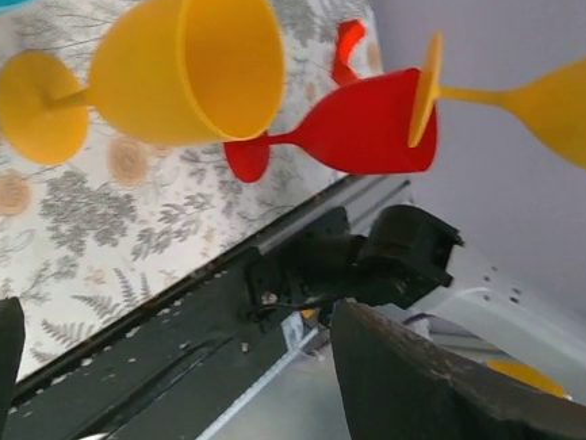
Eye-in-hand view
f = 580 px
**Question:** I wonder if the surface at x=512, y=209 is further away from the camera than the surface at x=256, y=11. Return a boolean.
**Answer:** true

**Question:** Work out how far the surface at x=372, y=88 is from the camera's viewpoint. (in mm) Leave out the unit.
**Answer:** 458

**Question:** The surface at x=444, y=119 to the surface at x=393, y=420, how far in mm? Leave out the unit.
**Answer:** 779

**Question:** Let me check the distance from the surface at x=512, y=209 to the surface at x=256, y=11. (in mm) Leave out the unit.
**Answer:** 628

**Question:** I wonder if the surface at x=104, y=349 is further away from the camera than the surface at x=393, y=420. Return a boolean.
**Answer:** true

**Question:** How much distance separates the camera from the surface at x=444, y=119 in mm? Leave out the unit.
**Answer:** 846

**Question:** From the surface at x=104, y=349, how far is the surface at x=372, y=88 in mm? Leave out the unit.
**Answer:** 279

